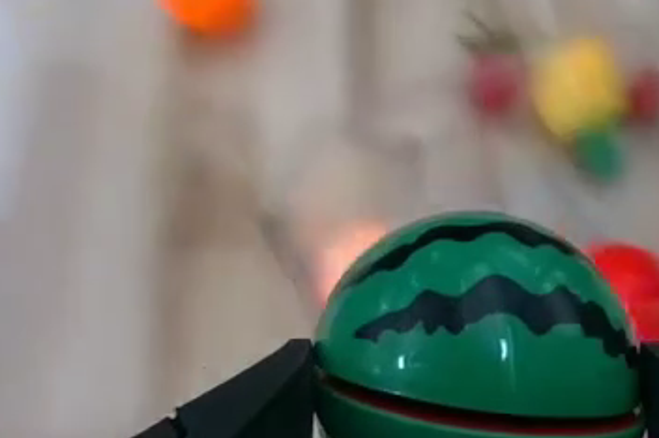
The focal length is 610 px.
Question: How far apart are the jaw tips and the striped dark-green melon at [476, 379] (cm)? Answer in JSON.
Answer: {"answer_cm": 2}

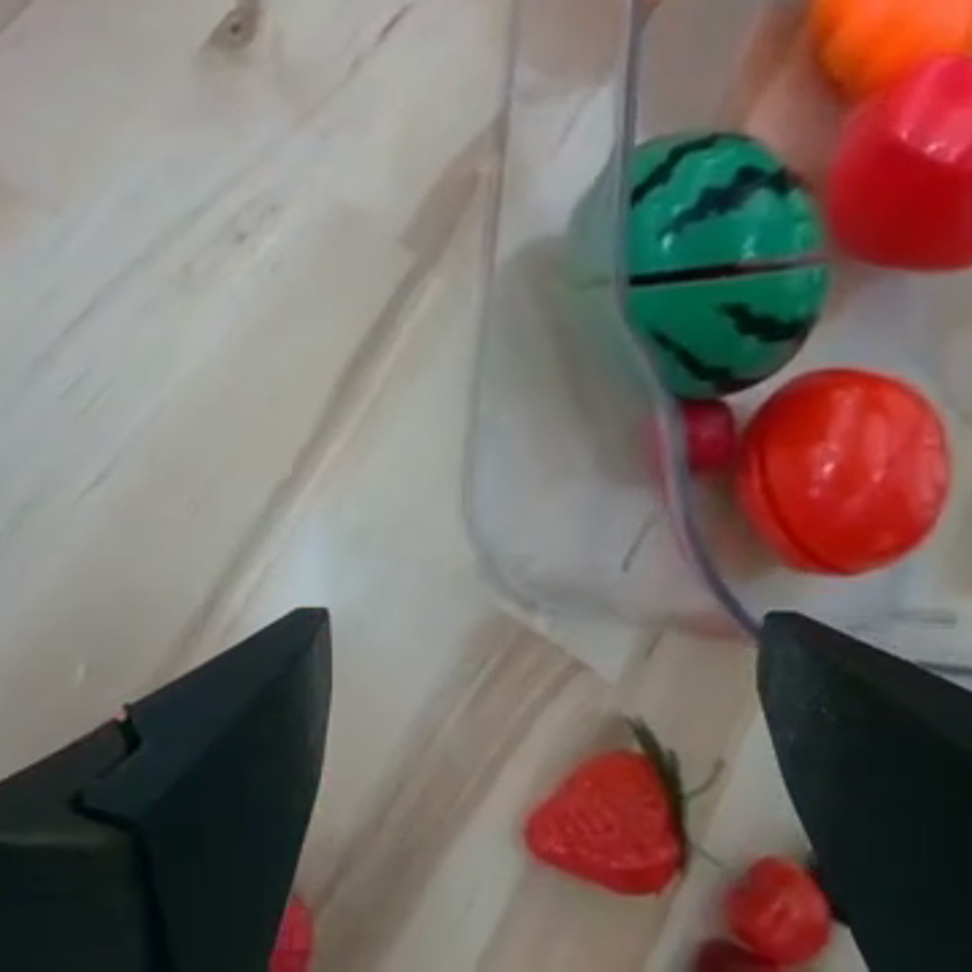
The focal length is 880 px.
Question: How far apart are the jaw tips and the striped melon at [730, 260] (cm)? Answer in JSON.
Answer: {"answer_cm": 12}

